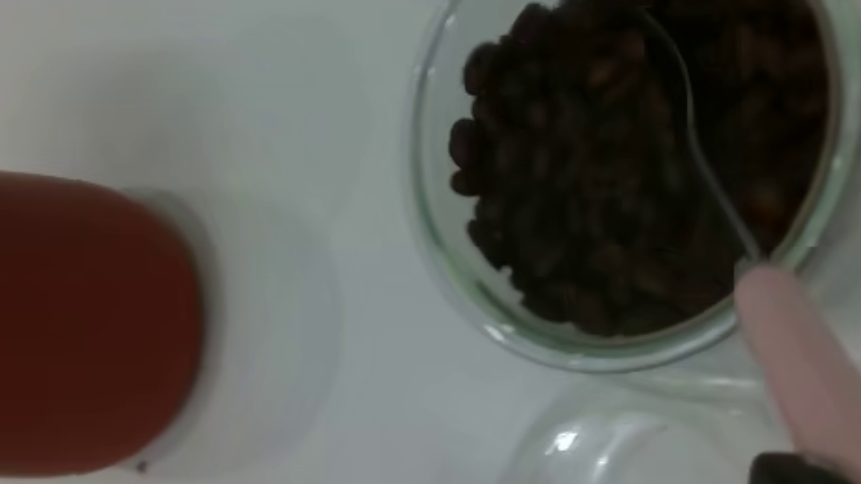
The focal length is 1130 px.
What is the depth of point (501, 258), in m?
0.220
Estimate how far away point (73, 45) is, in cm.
41.9
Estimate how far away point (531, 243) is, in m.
0.217
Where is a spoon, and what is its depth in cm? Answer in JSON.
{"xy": [832, 412], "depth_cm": 12.8}
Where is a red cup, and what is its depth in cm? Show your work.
Pixel: (21, 309)
Opposite edges: (14, 475), (23, 175)
Span in pixels = √((23 - 14)² + (475 - 175)²) = 300 px
Physical span ≈ 8.7 cm
Distance from the camera = focal length · physical span / span in pixels = 1130 · 8.7 / 300 = 32.8 cm
